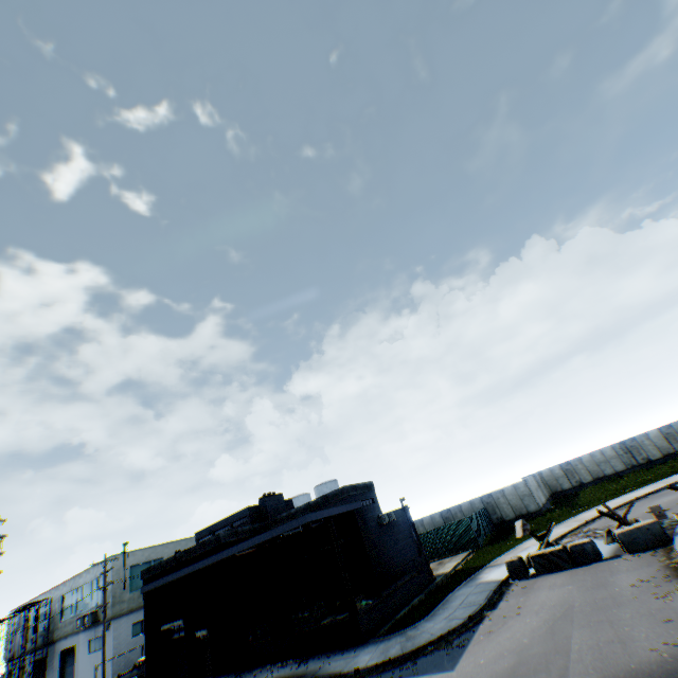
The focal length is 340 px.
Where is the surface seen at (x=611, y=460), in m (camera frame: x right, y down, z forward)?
(32.21, 14.32, 40.03)

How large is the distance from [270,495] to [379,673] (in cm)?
1659

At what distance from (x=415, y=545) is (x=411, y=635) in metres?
11.6

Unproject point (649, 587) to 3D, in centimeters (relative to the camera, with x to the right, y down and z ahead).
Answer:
(1035, 827, 1128)

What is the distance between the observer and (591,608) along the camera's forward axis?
37.3 ft

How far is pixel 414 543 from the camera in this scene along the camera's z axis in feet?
83.6

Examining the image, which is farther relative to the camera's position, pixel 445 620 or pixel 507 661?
pixel 445 620

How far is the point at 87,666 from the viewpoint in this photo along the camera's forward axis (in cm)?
3139

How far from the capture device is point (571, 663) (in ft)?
29.0

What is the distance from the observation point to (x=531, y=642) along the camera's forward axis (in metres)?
10.7

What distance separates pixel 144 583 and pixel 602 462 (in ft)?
160

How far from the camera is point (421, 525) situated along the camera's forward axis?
38.8 meters

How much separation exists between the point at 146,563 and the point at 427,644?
34.1m

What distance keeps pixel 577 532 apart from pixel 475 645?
1518 cm

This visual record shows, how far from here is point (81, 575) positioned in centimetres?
3566

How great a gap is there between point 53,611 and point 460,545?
44209 mm

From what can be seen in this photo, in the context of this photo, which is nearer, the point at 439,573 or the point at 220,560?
the point at 220,560

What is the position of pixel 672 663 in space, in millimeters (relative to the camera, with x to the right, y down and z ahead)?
(7363, 7176, 7492)

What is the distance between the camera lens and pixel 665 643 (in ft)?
26.9

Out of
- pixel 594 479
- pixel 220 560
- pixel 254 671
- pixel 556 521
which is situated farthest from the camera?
pixel 594 479

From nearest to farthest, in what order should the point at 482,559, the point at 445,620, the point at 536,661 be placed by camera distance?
the point at 536,661, the point at 445,620, the point at 482,559

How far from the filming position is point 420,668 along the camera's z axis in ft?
38.4

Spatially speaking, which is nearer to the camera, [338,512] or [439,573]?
[338,512]
